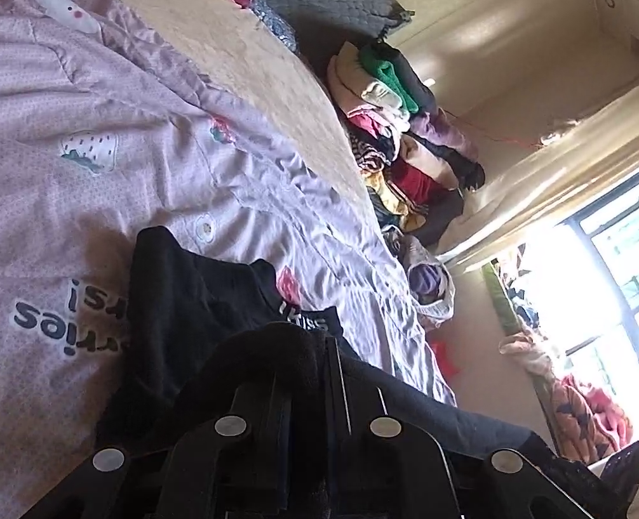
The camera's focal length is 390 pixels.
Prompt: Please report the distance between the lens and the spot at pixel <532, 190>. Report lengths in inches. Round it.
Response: 73 in

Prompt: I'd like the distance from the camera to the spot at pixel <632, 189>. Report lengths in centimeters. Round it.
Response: 221 cm

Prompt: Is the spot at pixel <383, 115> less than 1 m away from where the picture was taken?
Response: no

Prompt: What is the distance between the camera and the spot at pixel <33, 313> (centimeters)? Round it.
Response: 18 cm

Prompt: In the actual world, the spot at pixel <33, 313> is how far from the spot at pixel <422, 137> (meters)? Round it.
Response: 1.92 m

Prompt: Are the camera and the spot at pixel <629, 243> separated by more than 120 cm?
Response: yes

